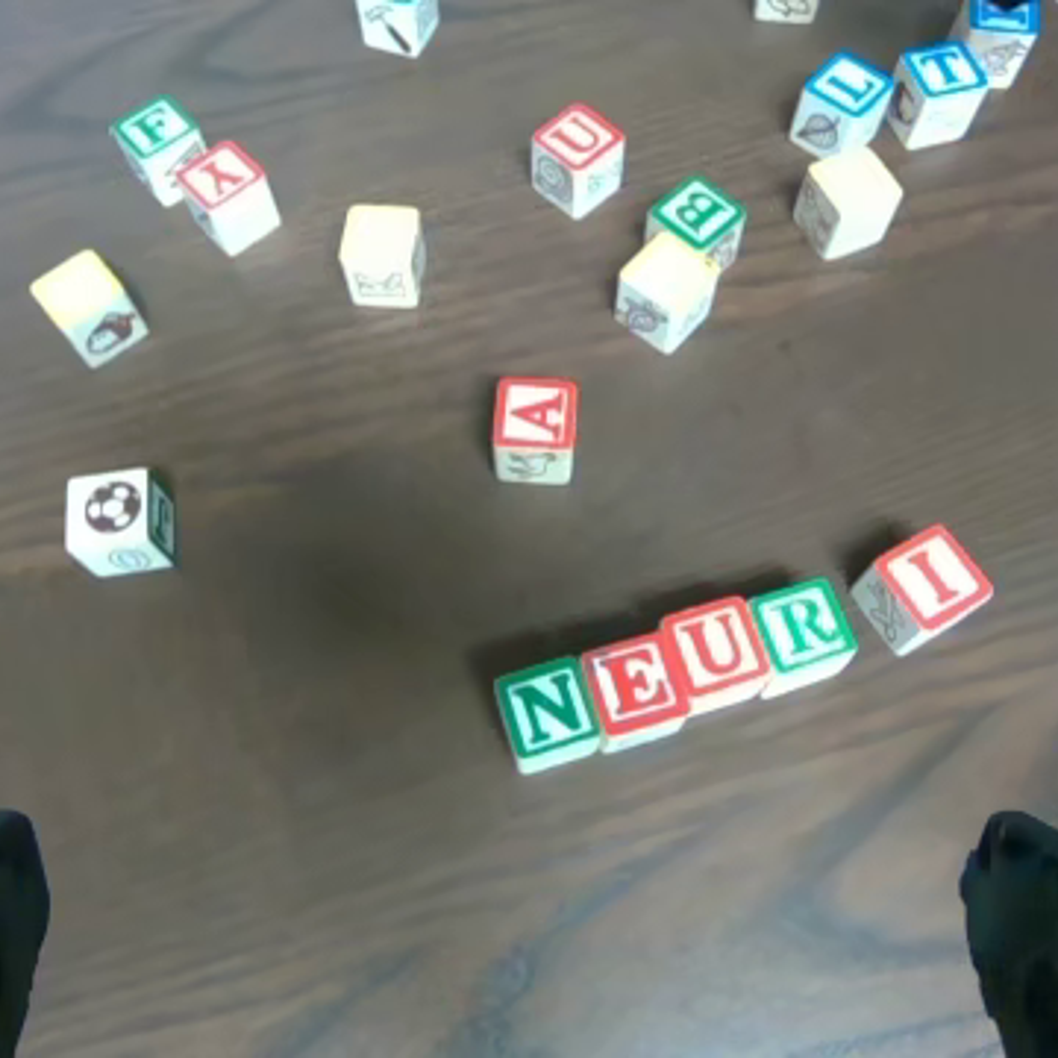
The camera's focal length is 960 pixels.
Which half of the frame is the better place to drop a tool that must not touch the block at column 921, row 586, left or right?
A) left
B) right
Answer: A
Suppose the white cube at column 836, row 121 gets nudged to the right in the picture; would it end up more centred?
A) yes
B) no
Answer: B
